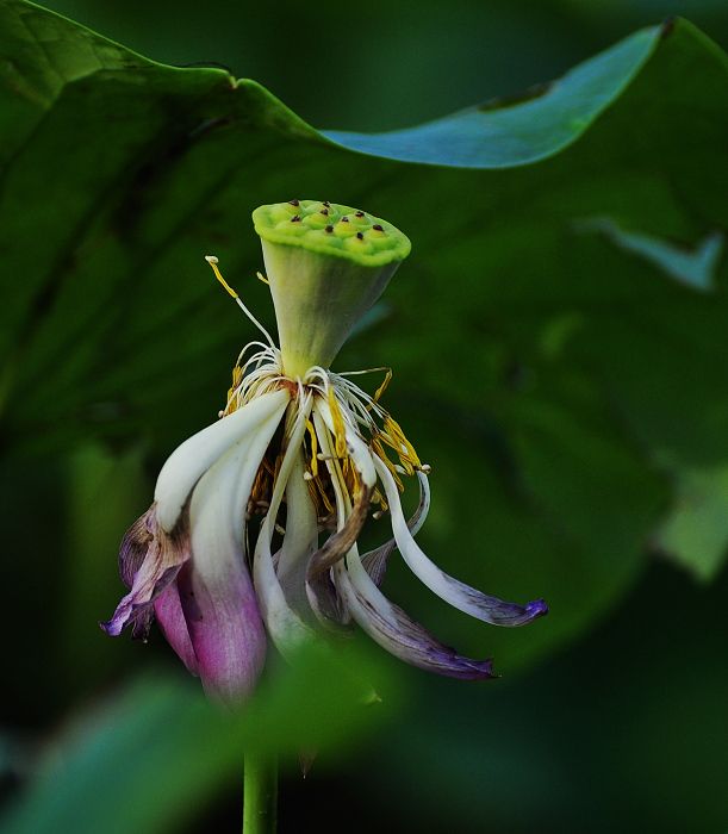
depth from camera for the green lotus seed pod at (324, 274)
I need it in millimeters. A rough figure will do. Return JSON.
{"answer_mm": 338}
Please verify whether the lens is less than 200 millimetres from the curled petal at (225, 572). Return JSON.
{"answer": false}
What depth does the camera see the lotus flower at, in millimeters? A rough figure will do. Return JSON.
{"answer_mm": 350}
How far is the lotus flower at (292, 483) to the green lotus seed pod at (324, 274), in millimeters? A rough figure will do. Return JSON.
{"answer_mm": 52}
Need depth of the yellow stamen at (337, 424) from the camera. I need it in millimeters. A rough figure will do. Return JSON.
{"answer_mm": 347}
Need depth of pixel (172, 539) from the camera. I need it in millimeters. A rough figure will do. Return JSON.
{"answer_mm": 326}
